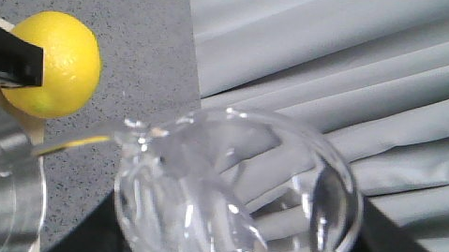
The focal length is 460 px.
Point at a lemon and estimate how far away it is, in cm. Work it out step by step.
Position in the image: (68, 44)
Edge pixels: (45, 117), (62, 12)
Apparent span = √((62 - 45)² + (117 - 12)²) = 106 px
True span ≈ 7.6 cm
Depth = focal length · true span / apparent span = 460 · 7.6 / 106 = 33.0 cm
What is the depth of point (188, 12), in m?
0.731
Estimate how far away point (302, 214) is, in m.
0.122
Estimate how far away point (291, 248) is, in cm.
11.9
